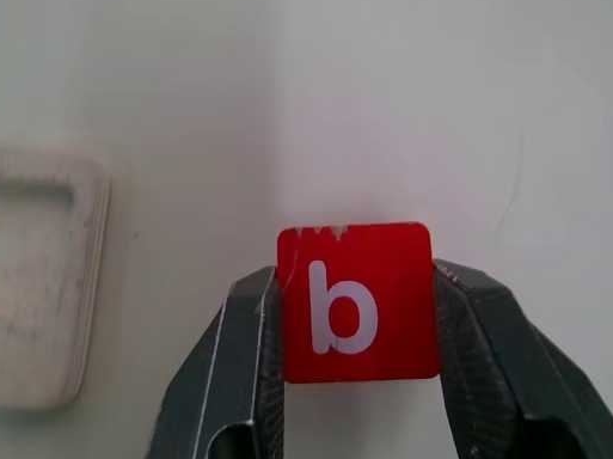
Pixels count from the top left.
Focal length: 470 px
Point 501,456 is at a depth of 0.060 meters.
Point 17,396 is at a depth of 0.100 meters.
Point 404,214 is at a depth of 0.109 meters.
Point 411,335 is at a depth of 0.091 meters.
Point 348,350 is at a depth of 0.092 meters.
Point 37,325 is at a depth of 0.104 meters.
